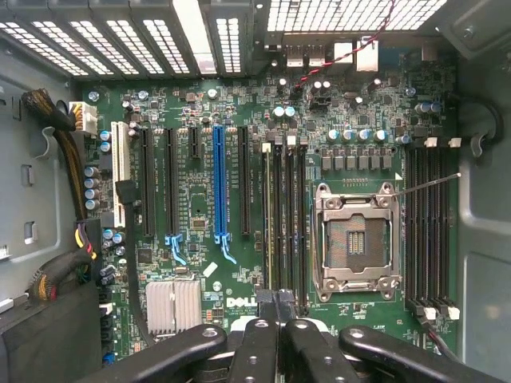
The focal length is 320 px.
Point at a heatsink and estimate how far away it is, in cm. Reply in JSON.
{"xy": [174, 307], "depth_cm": 26.5}
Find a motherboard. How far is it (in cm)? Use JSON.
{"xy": [270, 179], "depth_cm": 26.8}
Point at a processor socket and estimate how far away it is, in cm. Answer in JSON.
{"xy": [355, 230], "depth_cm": 27.0}
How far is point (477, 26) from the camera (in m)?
0.20
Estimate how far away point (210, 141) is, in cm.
26.8
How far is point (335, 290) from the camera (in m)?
0.27
